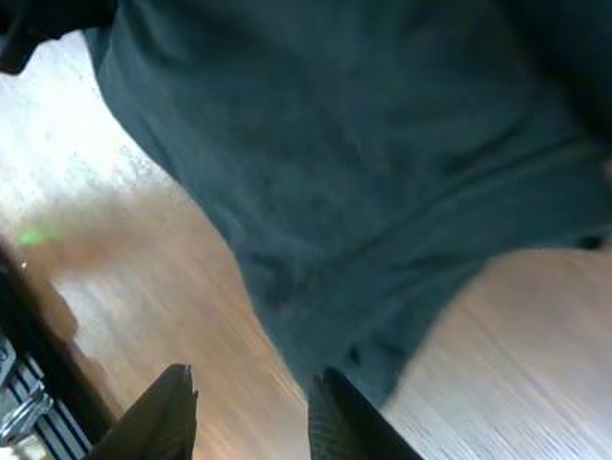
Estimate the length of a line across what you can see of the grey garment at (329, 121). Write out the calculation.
Actual size: about 16.0 cm
Opposite edges: (203, 209), (503, 2)
Size in pixels = sqrt((503 - 203)^2 + (209 - 2)^2) = 364 px
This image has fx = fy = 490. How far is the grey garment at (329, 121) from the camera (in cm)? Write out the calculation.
Distance from the camera = focal length * actual size / size in pixels = 490 * 16.0 / 364 = 21.5 cm
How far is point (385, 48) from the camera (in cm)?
18.5
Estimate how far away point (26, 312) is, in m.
0.377
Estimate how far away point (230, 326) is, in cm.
26.9
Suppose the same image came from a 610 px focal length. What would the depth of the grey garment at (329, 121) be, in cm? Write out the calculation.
Distance from the camera = focal length * actual size / size in pixels = 610 * 16.0 / 364 = 26.8 cm
